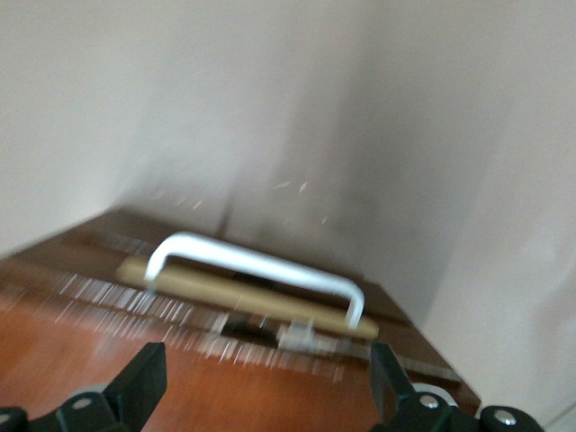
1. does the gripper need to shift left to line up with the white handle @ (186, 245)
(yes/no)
Yes
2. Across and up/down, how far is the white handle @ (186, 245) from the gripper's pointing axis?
Left 2.5 inches; up 1.5 inches
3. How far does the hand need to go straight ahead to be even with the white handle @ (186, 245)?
3.4 inches
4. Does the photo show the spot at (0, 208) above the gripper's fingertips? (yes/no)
Yes
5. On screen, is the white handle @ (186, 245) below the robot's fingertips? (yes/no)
No
